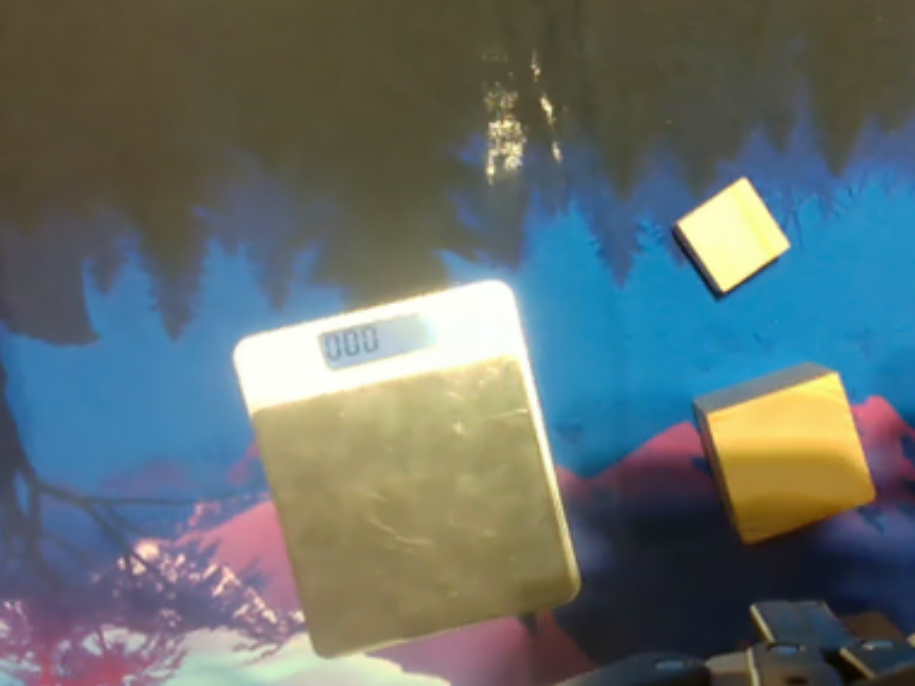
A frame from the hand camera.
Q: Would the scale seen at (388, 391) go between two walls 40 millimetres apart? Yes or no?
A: No
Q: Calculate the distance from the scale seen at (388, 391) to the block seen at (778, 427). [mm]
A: 145 millimetres
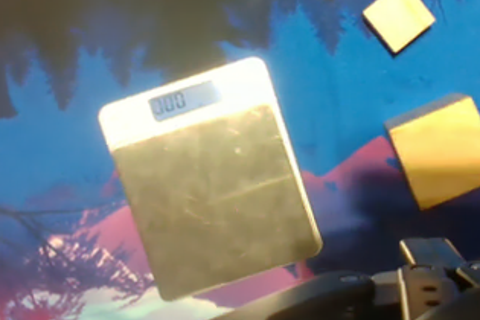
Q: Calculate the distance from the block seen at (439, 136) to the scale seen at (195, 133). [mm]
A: 145 millimetres
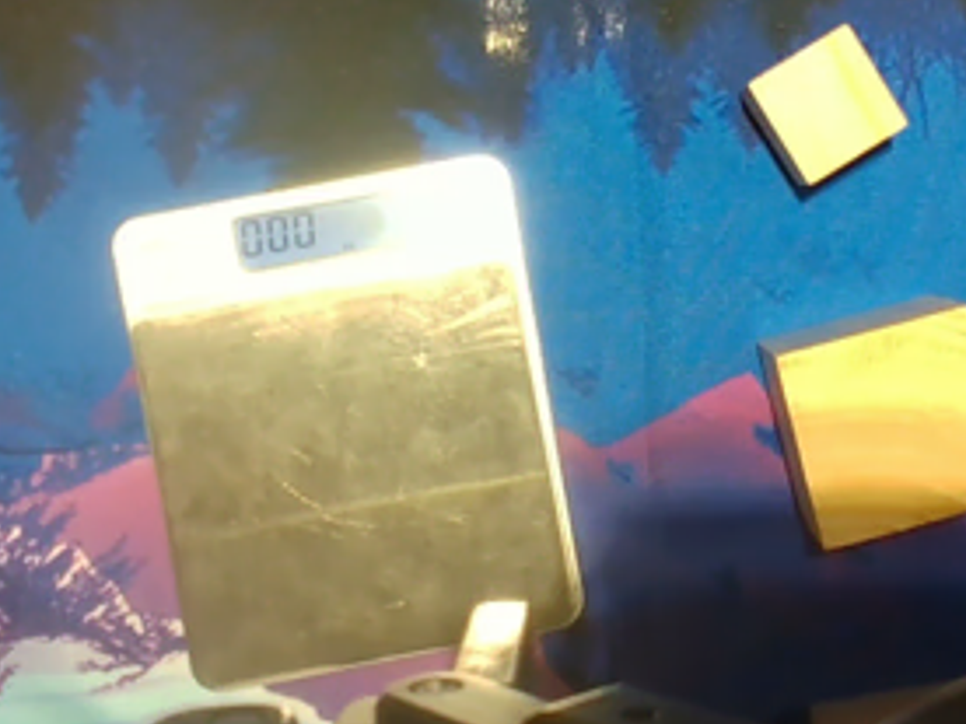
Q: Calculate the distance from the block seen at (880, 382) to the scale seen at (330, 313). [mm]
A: 143 millimetres
